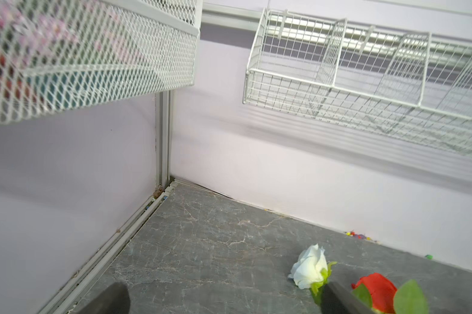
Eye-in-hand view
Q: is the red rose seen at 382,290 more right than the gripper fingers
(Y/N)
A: Y.
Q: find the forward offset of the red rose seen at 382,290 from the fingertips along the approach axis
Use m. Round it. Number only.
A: 0.16
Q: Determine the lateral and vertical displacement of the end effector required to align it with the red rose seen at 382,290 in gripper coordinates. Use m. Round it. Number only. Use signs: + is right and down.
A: (0.27, 0.22)
